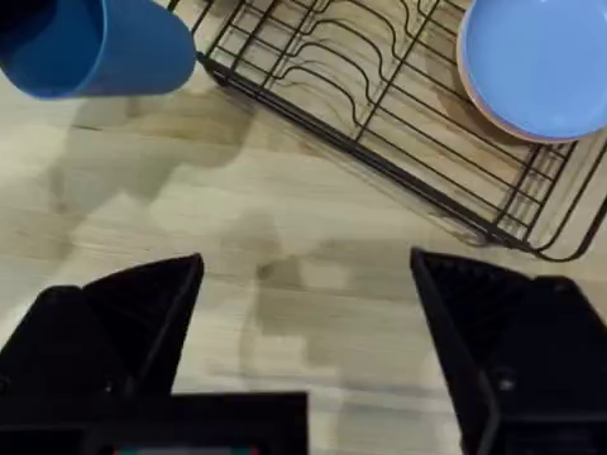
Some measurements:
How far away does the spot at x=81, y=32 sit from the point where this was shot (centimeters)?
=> 26.1 cm.
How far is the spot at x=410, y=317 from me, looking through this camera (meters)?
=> 0.465 m.
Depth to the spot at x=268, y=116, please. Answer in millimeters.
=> 478 mm.
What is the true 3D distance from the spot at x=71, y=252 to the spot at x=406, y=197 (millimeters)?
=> 341 mm.
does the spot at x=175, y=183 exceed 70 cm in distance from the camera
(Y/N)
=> N.
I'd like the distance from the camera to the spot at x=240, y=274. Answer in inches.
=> 18.2 in.
